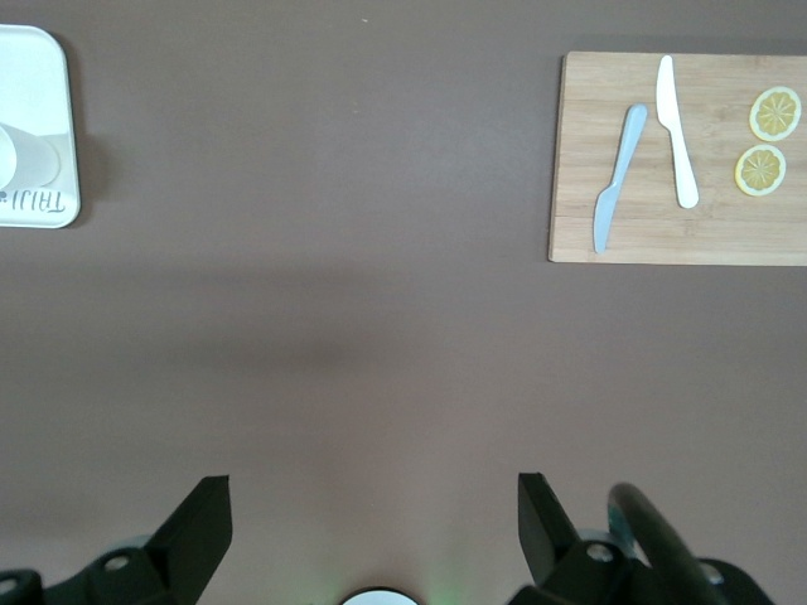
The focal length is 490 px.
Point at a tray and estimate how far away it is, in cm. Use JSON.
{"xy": [52, 90], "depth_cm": 55.3}
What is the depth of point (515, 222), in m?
0.597
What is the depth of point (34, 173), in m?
0.534
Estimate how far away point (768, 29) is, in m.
0.557
